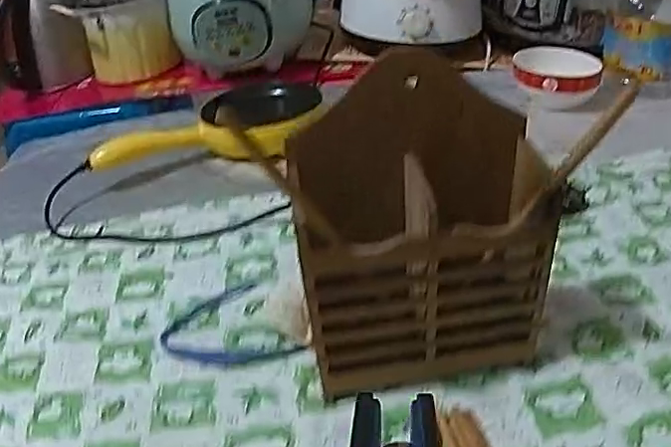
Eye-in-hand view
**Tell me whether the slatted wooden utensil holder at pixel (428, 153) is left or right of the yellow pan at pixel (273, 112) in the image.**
right

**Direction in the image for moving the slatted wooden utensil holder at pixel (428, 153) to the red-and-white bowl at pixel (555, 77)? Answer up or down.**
up

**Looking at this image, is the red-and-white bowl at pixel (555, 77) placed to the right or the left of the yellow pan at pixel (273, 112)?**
right

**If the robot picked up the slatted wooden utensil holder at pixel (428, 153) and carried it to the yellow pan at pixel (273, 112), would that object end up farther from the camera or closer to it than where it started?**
farther

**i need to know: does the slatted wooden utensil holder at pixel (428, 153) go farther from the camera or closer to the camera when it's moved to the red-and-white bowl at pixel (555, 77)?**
farther

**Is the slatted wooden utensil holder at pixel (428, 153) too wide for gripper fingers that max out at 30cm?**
no

